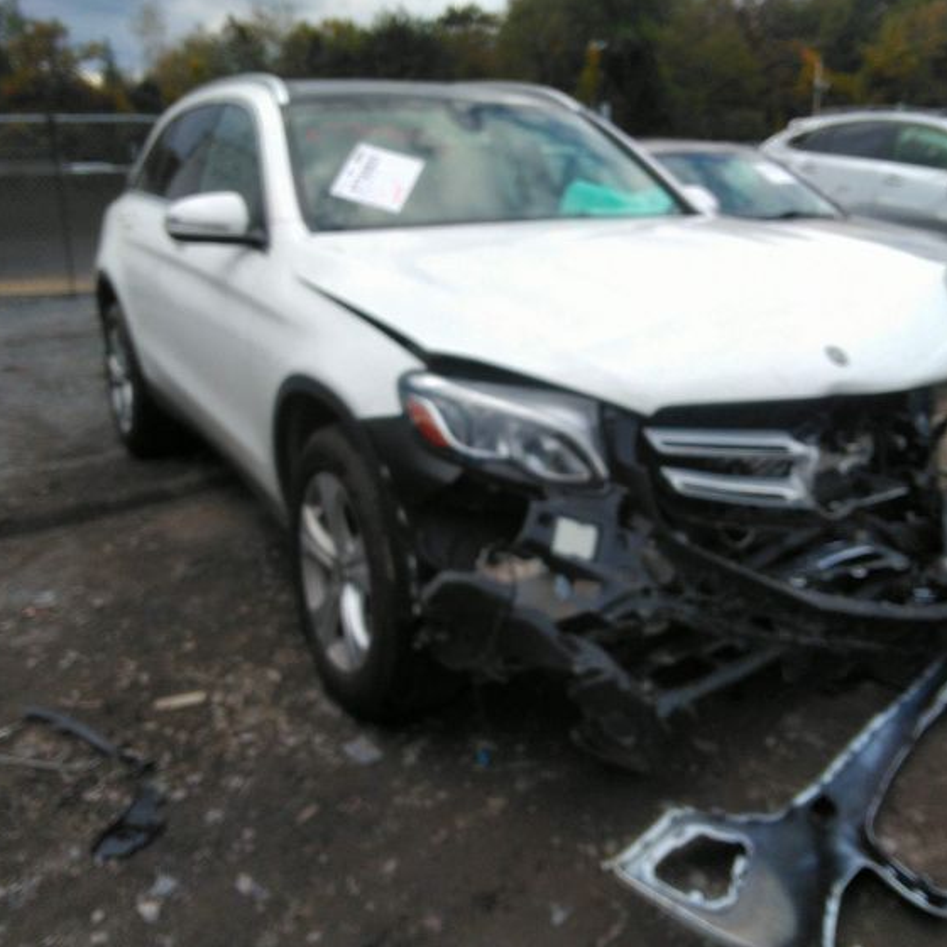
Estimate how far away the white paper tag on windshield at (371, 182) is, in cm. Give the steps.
Edge pixels: (340, 167), (414, 189)
Real span: about 26.1 cm
Apparent span = sqrt((414 - 340)^2 + (189 - 167)^2) = 77 px
Focal length: about 1020 px
Distance from the camera = focal length * real span / apparent span = 1020 * 26.1 / 77 = 345.7 cm
